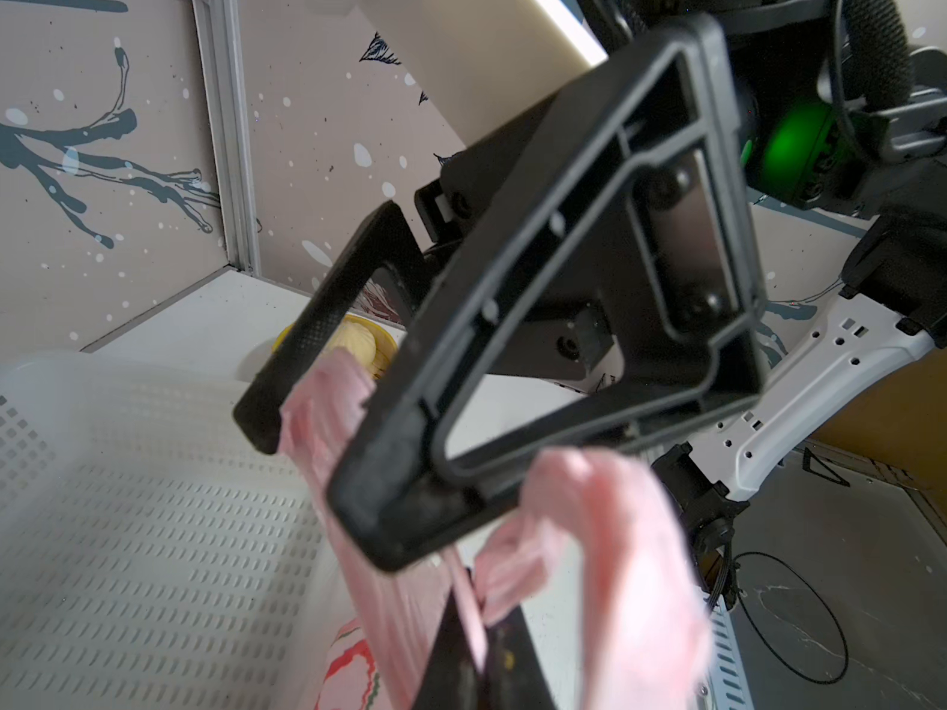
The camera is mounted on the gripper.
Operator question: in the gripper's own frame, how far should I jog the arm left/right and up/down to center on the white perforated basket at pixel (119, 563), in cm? left 31.2 cm; down 22.7 cm
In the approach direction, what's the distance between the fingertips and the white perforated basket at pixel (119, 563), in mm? approximately 176 mm
